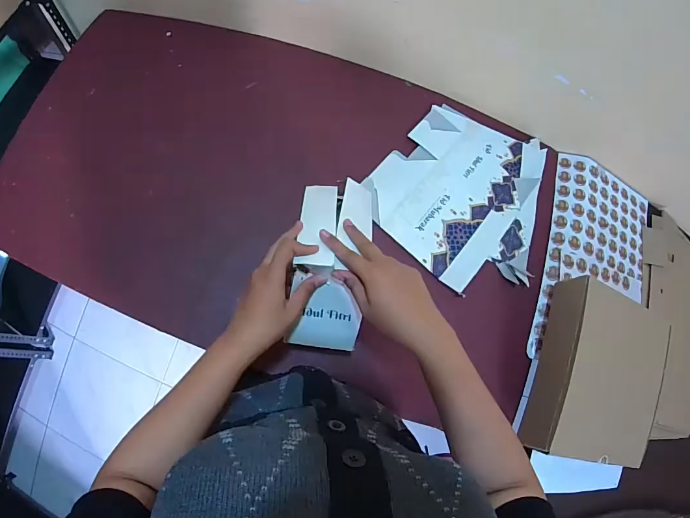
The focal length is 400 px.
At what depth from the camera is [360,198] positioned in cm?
57.1

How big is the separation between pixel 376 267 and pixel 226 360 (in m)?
0.194

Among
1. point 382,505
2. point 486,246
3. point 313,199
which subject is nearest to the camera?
point 382,505

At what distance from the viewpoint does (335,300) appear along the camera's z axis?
19.79 inches

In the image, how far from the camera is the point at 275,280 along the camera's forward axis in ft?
1.410

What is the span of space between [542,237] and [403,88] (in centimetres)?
42.5

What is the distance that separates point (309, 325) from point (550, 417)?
419mm

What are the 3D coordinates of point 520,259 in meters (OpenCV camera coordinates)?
(0.345, 0.000, 0.730)

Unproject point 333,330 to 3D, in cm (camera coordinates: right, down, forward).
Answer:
(-1.4, 9.5, 52.1)

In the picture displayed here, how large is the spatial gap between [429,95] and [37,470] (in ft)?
6.213

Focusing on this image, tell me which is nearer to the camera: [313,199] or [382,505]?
[382,505]

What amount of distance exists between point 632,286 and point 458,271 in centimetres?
47.3

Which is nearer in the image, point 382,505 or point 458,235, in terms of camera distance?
point 382,505

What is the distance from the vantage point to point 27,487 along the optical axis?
1.052 metres

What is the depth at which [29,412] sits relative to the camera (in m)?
1.133

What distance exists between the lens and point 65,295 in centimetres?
132.7

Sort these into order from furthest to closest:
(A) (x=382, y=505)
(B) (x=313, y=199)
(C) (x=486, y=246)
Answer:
1. (C) (x=486, y=246)
2. (B) (x=313, y=199)
3. (A) (x=382, y=505)

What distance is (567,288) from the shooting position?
2.127 feet

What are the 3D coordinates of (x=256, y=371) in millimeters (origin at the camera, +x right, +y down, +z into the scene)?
(-142, 183, 619)

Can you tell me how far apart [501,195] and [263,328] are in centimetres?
56.3

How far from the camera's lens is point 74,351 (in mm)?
1263

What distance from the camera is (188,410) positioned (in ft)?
1.251

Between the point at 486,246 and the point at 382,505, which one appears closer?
the point at 382,505
